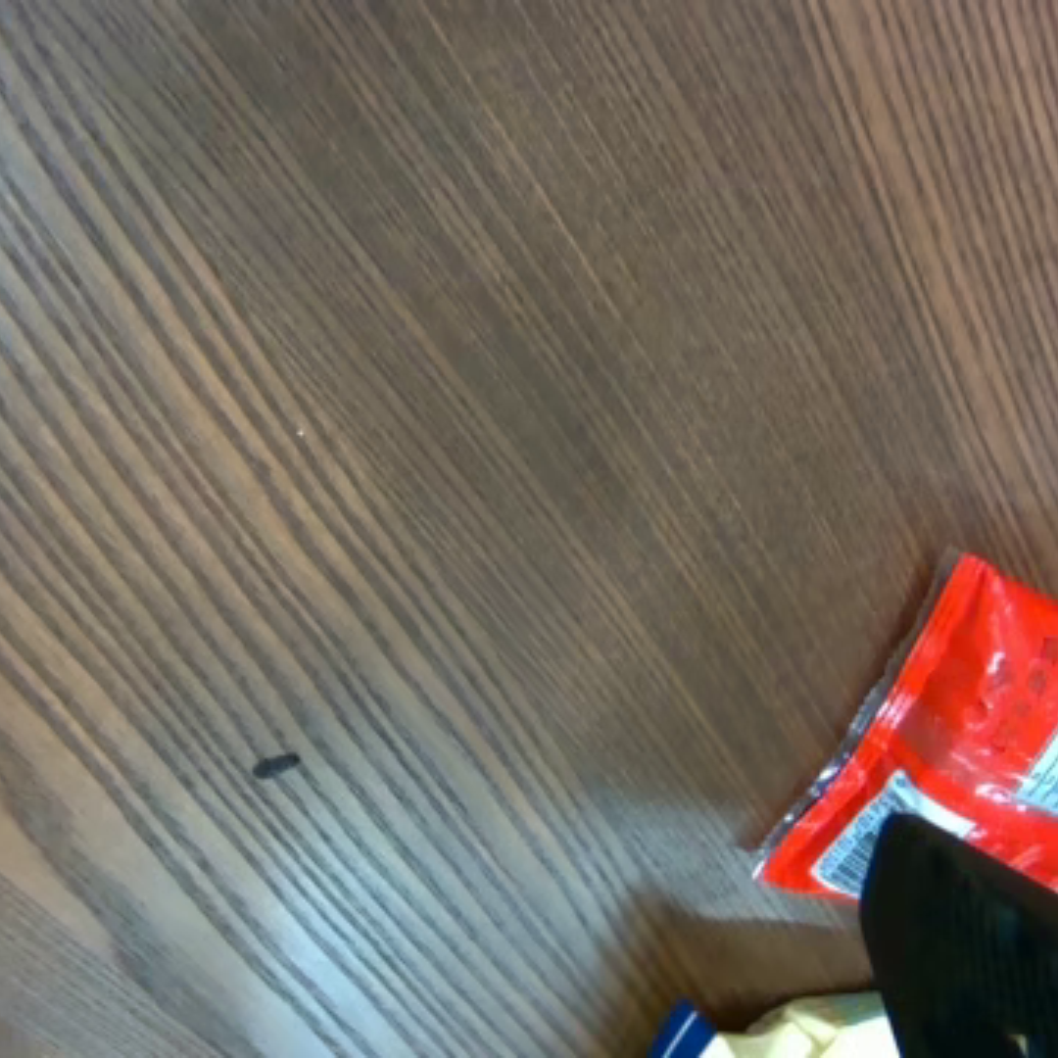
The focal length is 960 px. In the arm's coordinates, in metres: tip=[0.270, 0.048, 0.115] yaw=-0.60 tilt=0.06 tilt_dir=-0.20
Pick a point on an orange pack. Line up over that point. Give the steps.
Orange pack: pixel (1038, 736)
Going straight down, the gripper lands at: (356, 439)
Error right in the image ≈ 0.171 m
Error up in the image ≈ -0.075 m
Image right, in the arm's axes = (cos(yaw), sin(yaw)) = (cos(-0.60), sin(-0.60)) = (0.825, -0.565)
Image up, in the arm's axes = (-sin(yaw), cos(yaw)) = (0.565, 0.825)
Move = error right × image right + error up × image up = 0.171 × (0.825, -0.565) + (-0.075) × (0.565, 0.825) = (0.099, -0.158) m
Target = tip + move = (0.270, 0.048) + (0.099, -0.158) = (0.369, -0.110) m
Distance to move = √(0.099² + (-0.158)²) = 0.186 m
Lined up before moving (within 0.02 m)? 0.186 ≥ 0.02, so no
